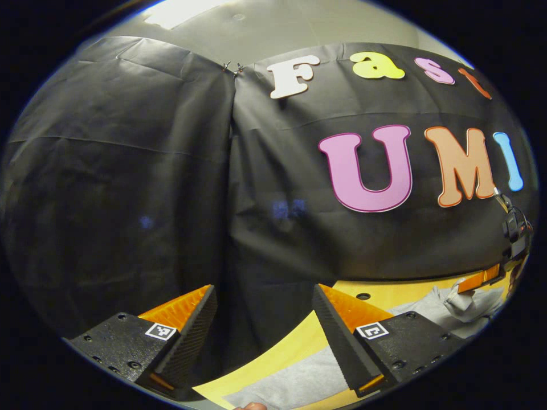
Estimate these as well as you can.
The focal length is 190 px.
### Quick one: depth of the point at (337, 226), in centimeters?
It's about 61.5 centimeters away.

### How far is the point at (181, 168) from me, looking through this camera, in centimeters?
Its depth is about 46.8 centimeters.

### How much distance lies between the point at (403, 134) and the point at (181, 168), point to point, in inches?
I get 28.0 inches.

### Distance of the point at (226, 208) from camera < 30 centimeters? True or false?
false

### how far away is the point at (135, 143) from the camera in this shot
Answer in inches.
Close to 13.8 inches.

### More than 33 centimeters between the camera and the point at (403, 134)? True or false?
true

